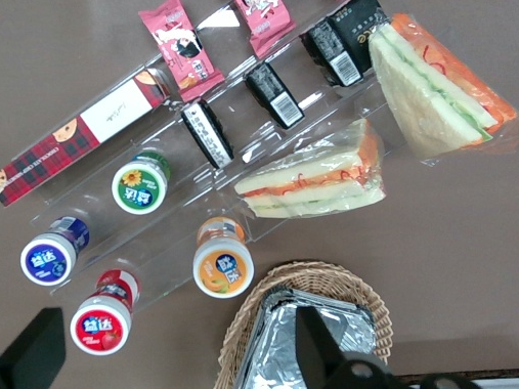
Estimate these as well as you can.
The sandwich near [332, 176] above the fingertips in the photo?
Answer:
yes
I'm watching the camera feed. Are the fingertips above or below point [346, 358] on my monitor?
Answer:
above
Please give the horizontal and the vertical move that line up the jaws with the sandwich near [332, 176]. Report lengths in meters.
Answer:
0.113 right / 0.029 up
